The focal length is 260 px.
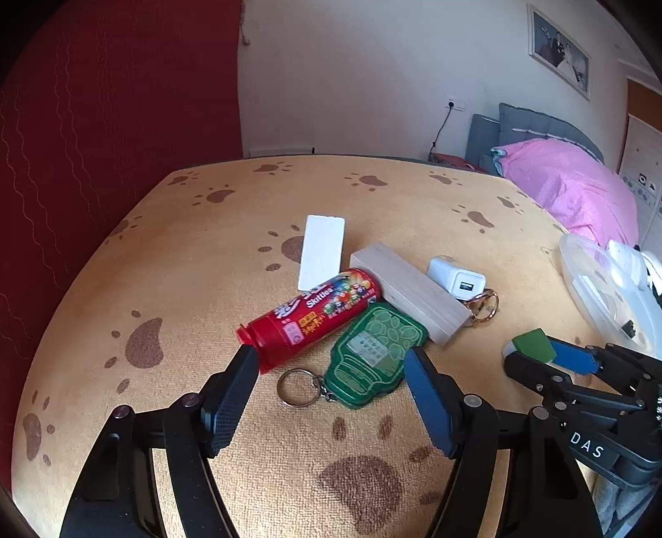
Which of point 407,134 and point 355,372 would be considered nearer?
point 355,372

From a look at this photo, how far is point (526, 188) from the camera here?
108.4 cm

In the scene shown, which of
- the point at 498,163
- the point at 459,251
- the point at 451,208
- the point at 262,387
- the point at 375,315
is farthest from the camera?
the point at 498,163

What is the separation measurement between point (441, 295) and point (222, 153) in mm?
1059

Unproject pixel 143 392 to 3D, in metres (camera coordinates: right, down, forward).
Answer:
(-0.119, 0.076, 0.116)

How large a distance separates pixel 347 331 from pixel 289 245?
11.6 centimetres

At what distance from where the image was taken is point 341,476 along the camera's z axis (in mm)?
96

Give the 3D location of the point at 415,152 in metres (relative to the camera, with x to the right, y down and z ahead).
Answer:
(0.567, -0.787, 1.543)

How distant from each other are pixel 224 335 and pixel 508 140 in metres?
1.91

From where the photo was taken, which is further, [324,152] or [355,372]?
[324,152]

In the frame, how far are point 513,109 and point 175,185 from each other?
1.91 metres

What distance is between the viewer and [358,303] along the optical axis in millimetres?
153

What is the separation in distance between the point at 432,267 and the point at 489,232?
0.16 metres

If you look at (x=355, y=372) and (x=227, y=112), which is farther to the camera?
(x=227, y=112)

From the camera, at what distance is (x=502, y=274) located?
22.0cm

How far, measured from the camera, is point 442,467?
96 mm

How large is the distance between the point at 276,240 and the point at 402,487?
0.22 metres

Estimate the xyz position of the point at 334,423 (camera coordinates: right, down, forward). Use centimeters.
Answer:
(0.2, 8.1, 11.9)

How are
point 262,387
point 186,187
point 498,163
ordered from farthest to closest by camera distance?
point 498,163, point 186,187, point 262,387

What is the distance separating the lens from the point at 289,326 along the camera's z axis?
5.22 inches

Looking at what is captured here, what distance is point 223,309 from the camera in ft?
0.57

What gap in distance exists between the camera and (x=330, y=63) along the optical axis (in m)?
1.15

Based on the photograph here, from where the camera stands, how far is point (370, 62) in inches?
45.63
